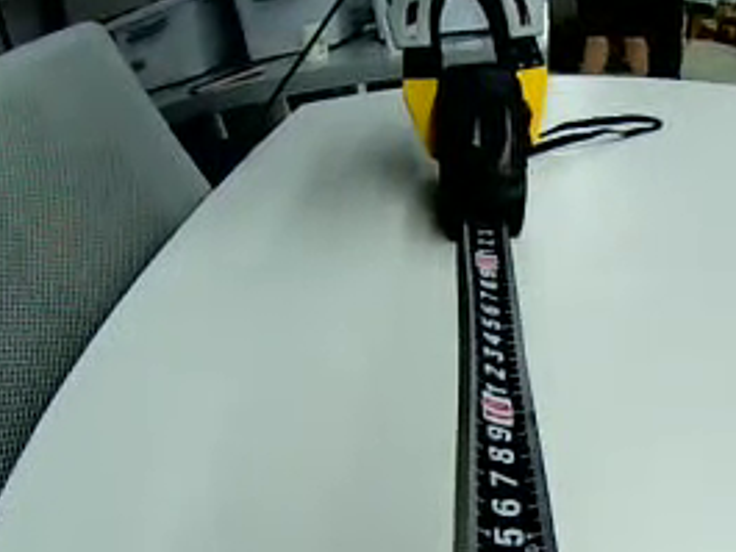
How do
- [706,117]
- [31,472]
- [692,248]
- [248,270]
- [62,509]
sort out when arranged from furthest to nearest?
[706,117] → [248,270] → [692,248] → [31,472] → [62,509]

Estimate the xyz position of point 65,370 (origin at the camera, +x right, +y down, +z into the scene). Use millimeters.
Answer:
(-184, 42, 317)

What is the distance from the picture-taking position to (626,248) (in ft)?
0.893

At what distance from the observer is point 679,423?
169 mm

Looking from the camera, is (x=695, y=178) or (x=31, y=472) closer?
(x=31, y=472)

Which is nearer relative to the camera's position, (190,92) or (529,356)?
(529,356)

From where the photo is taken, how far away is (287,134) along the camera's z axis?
1.874ft

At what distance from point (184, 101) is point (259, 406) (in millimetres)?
1145

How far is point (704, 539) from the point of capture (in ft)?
0.426

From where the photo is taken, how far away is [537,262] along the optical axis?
0.272 metres

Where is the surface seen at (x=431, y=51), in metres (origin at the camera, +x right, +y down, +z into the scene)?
(0.030, -0.136, 0.335)

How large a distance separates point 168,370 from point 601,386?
18.7 cm

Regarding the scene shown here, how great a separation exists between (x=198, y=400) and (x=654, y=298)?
0.646 feet

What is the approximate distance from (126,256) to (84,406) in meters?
0.165

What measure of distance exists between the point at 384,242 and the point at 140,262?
0.195 m

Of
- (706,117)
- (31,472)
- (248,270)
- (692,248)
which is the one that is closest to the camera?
(31,472)

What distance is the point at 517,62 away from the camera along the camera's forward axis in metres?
0.330

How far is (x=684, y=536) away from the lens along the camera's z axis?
0.133 metres

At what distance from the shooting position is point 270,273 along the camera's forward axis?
31.3 centimetres

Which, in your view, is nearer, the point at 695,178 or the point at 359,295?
the point at 359,295

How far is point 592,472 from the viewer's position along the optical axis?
16.0 cm

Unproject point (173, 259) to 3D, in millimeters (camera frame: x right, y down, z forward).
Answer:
(-125, -16, 365)

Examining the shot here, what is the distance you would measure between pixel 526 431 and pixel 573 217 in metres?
0.171
